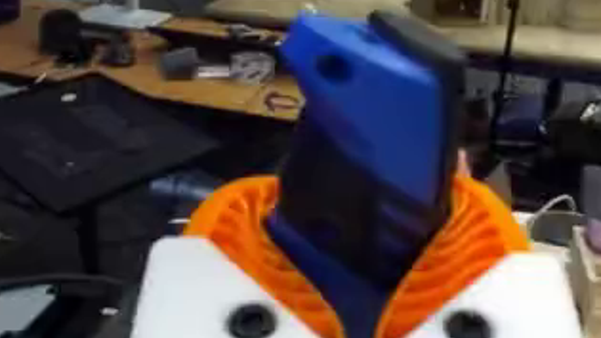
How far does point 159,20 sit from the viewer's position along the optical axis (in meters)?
1.910

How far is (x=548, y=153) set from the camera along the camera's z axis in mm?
2482

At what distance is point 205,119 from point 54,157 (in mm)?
491

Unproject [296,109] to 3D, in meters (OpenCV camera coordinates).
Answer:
(-0.007, -0.122, 1.425)

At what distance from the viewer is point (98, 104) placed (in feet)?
3.705

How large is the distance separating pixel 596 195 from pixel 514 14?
1.283 metres

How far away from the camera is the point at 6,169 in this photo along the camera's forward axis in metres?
0.947

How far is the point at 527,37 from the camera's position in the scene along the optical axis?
2096 mm

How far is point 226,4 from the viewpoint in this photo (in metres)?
2.141

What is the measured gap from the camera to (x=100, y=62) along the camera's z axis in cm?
162.3

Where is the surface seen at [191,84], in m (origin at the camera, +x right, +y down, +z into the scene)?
(-0.235, -0.184, 1.529)

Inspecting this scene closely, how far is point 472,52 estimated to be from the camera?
1.997 metres

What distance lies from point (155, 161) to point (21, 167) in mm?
171

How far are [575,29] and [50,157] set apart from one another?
5.915 feet

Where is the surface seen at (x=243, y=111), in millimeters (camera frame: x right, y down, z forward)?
(-113, -116, 1406)

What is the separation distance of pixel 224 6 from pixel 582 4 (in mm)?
1146

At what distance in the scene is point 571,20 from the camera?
2.212m
